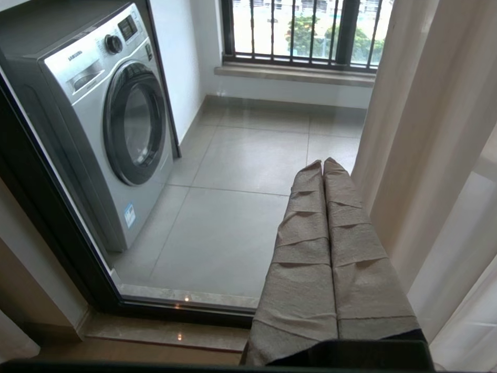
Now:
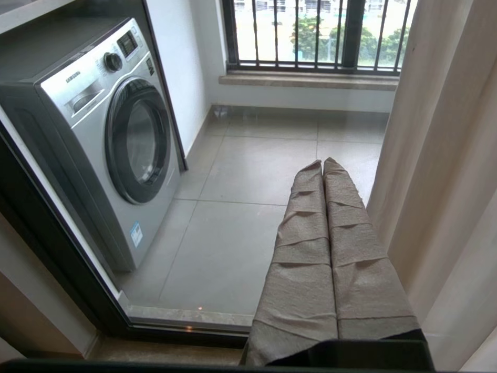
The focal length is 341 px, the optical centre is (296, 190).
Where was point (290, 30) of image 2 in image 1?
[286, 28]
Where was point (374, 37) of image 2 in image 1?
[368, 39]
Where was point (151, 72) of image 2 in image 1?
[149, 58]
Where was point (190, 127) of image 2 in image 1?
[185, 115]
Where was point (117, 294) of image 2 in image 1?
[110, 272]
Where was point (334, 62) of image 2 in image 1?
[328, 59]
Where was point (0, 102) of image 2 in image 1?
[9, 73]
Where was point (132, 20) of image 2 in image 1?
[132, 5]
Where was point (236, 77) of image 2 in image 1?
[232, 68]
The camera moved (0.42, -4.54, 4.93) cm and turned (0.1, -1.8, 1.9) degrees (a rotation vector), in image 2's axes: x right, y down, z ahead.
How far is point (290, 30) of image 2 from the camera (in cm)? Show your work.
In image 1: (286, 28)
Lens distortion: small
With the camera's turn undone = (286, 28) rotated by (-0.1, 1.8, -1.9) degrees = (291, 29)
Shift in x = 291 - 290 = 1 px, too small to triangulate
Depth by eye ≈ 182.0 cm
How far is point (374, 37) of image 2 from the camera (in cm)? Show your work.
In image 1: (368, 39)
Lens distortion: small
With the camera's turn undone = (368, 39) rotated by (-0.1, 1.8, -1.9) degrees = (374, 36)
Shift in y = 36 - 37 = -1 px, too small to triangulate
Depth by eye ≈ 181.8 cm
